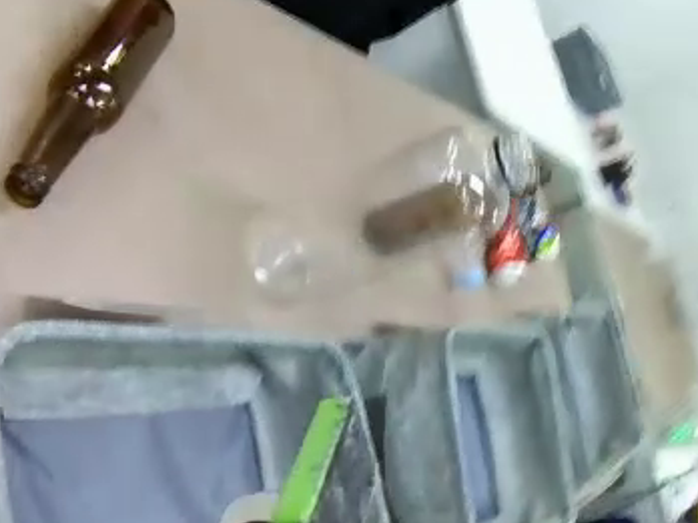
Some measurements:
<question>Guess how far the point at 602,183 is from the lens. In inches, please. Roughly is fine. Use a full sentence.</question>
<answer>From where the picture was taken, the point at 602,183 is about 84 in away.</answer>
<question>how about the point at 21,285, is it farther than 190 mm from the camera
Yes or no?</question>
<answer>yes</answer>
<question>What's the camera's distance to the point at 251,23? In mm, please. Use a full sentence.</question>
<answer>The distance between the lens and the point at 251,23 is 674 mm.</answer>
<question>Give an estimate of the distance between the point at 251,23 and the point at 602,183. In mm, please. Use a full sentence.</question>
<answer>The distance separating the point at 251,23 and the point at 602,183 is roughly 1697 mm.</answer>
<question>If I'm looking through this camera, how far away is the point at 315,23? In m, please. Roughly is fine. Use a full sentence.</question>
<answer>The point at 315,23 lies at roughly 0.81 m from the camera.</answer>
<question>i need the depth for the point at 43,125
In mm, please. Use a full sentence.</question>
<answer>The depth of the point at 43,125 is 403 mm.</answer>
